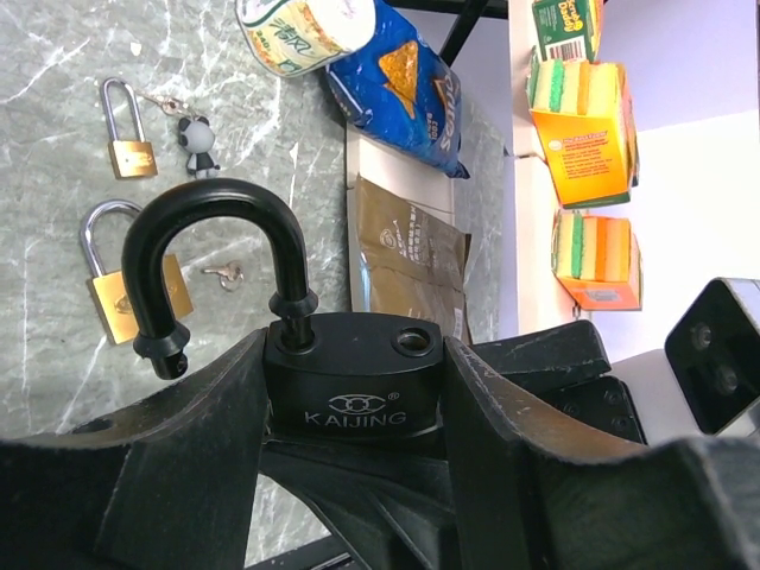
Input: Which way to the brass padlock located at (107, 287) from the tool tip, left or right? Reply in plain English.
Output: Left, judging by the image.
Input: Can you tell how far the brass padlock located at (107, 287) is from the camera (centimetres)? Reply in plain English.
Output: Somewhere near 32.7cm.
